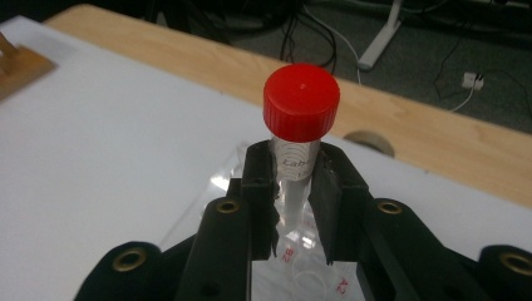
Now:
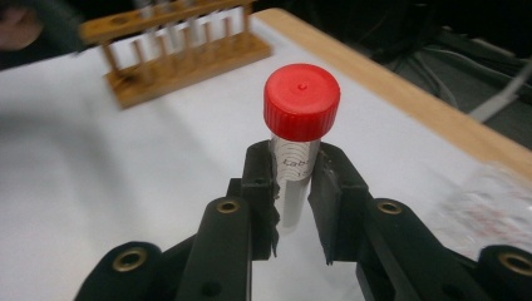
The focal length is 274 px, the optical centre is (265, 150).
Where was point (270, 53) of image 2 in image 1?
[53, 66]
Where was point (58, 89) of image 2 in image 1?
out of view
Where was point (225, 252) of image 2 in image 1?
on the gripper
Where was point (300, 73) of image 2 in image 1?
moved
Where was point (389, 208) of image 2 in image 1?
on the gripper
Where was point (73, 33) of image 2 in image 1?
out of view
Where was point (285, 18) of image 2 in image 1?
[94, 14]
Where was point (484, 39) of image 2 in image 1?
out of view
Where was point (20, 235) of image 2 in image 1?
out of view
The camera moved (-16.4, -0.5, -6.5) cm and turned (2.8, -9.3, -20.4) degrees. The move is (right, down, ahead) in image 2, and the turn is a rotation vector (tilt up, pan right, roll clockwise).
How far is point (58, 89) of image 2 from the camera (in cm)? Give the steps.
In image 1: out of view, so can't triangulate
Depth ≈ 36.8 cm
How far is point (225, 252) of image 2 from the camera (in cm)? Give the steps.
In image 1: it moves with the camera, so can't triangulate
Depth ≈ 5.4 cm
